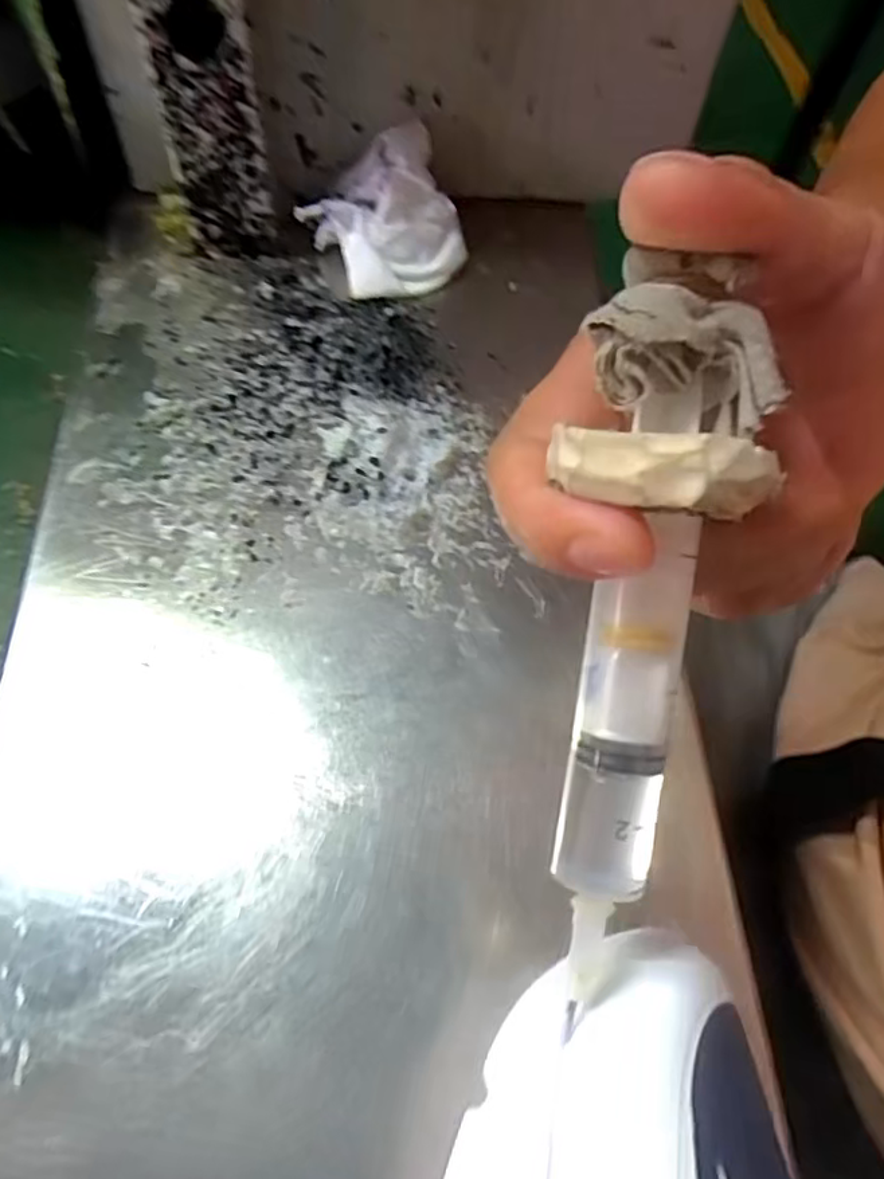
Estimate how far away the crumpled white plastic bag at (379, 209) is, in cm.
34.6
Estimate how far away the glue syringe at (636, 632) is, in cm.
13.1
